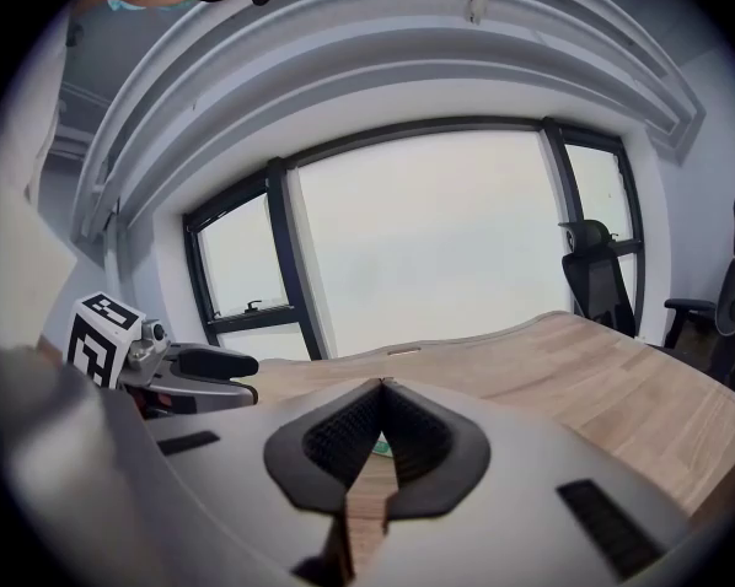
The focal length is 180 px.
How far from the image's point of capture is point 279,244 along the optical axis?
956 millimetres

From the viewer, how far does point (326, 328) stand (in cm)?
111.8

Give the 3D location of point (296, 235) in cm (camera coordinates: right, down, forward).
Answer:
(-40.2, -32.7, 99.7)

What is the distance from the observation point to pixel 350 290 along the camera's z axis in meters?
1.045

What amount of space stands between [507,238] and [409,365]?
2.896 ft

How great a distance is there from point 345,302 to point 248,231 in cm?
77.5

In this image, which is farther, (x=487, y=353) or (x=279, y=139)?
(x=279, y=139)

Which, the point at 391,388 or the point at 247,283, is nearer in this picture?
the point at 391,388

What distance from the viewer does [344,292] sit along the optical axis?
1054mm

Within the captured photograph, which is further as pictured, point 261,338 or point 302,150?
point 261,338

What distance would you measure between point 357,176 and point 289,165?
40.4cm

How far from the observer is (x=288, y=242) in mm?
944

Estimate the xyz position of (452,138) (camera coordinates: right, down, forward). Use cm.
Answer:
(46.0, -86.9, 78.4)

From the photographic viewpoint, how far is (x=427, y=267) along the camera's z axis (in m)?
0.954

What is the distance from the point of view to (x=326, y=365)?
67.3 cm

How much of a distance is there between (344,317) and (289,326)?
0.355m

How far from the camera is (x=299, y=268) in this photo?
0.988 meters
